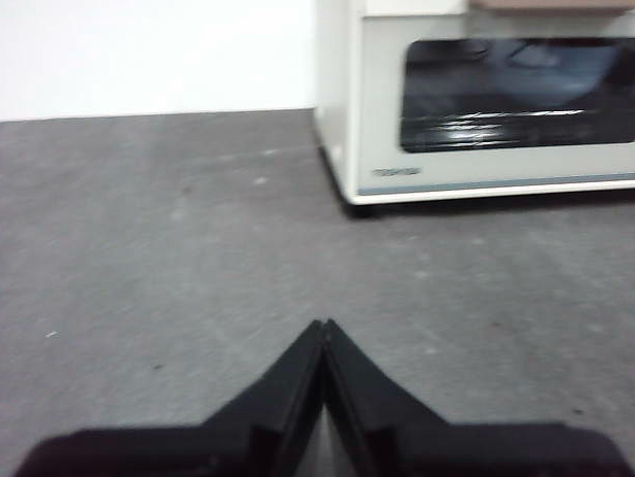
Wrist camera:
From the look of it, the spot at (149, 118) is 68.1 cm from the camera.
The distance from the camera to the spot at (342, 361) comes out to 10.3 cm.
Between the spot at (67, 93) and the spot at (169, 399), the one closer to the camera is the spot at (169, 399).
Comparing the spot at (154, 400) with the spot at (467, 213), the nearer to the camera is the spot at (154, 400).
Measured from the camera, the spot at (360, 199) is 40.5 cm away.
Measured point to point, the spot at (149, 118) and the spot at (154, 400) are 51.8 cm apart.
